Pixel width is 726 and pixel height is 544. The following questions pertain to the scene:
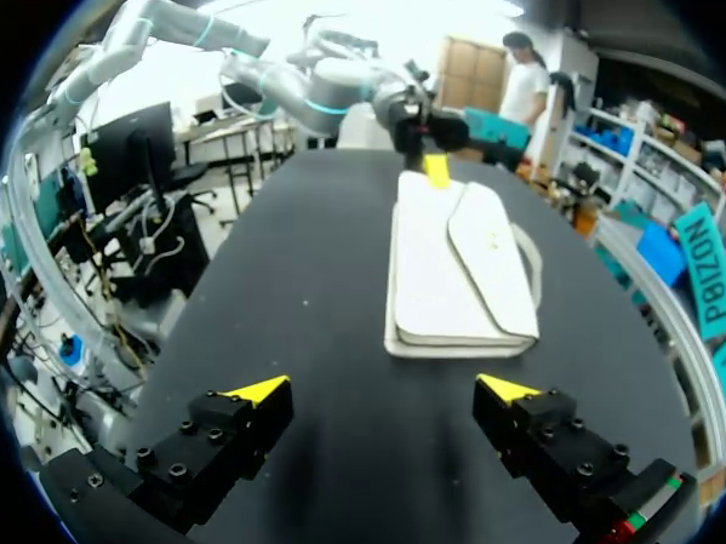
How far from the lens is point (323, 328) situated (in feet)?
0.775

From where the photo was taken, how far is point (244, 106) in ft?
7.771

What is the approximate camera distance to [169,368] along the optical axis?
0.186 meters

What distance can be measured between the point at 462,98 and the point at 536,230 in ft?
9.873

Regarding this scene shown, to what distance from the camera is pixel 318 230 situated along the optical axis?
1.197 ft

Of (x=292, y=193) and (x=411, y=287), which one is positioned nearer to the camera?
(x=411, y=287)

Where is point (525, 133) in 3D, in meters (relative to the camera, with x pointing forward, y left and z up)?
(1.118, -0.918, 0.824)

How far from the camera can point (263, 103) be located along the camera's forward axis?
151.6 centimetres

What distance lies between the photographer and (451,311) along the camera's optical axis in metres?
0.181

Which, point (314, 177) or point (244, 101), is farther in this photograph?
point (244, 101)

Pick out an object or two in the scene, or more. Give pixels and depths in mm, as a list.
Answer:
- bag (455,268): 205 mm

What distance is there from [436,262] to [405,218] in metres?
0.055

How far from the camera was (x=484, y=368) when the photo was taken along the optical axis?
0.203 meters

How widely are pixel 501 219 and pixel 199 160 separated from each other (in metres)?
3.972

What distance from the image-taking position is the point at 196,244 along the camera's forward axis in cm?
116.2

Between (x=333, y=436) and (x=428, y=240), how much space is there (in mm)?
179

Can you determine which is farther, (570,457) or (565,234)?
(565,234)

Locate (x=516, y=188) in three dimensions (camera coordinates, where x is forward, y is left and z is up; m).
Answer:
(0.588, -0.416, 0.236)
